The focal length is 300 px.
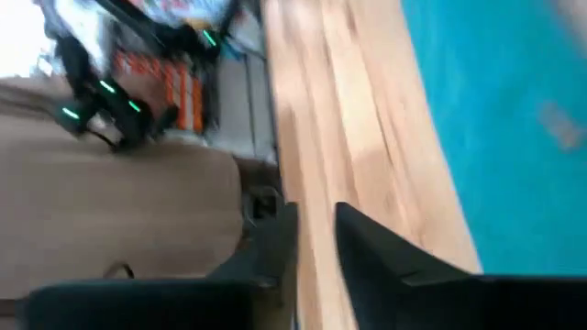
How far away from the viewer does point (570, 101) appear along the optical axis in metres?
0.15

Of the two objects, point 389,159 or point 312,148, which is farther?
point 312,148

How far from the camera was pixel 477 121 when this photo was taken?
0.19 m

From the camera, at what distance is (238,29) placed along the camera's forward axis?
0.66 m

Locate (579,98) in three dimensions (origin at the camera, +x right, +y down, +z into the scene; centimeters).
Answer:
(13.9, -3.3, 14.3)

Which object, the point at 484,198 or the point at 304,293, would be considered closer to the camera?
the point at 484,198

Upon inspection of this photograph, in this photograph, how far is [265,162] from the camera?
47.5 centimetres

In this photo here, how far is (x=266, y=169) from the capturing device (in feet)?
1.52

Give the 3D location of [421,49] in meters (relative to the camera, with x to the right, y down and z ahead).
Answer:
(0.098, -0.089, 0.226)

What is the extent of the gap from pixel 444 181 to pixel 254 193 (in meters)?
0.25

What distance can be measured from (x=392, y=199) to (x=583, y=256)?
120 millimetres

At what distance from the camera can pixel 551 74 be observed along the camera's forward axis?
153 millimetres

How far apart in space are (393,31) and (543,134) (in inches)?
5.76

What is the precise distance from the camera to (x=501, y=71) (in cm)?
17.5

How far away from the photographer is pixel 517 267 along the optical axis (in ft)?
0.53

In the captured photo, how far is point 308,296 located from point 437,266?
0.32m

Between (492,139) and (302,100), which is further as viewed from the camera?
(302,100)

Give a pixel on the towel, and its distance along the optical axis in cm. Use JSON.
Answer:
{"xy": [495, 119], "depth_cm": 17.6}
